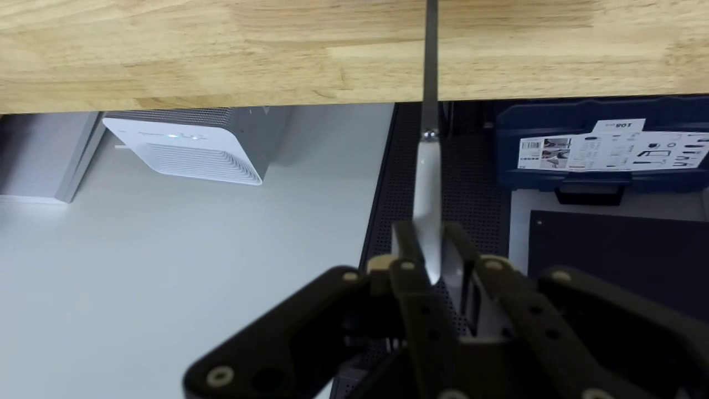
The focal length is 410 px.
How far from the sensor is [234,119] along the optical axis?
0.906 meters

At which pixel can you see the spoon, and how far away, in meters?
(427, 158), 0.162 meters

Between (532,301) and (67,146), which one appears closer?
(532,301)

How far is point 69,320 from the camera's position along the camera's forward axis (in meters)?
1.073

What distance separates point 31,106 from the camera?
1.860 ft

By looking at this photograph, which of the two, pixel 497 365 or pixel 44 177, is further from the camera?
pixel 44 177

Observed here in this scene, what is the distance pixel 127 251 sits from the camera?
1.133 meters

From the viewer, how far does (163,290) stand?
3.453ft

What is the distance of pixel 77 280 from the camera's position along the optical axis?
112.7 centimetres

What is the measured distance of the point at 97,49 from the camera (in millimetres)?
431

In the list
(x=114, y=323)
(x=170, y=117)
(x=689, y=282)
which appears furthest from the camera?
(x=114, y=323)

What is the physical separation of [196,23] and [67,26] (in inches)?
5.92

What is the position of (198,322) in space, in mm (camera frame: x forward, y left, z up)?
(989, 384, -295)

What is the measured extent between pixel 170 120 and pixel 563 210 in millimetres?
866

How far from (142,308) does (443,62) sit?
100.9cm

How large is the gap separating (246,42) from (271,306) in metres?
0.714

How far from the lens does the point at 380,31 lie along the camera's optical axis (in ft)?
1.109

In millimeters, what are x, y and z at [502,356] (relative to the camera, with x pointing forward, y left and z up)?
(91, -33, -35)
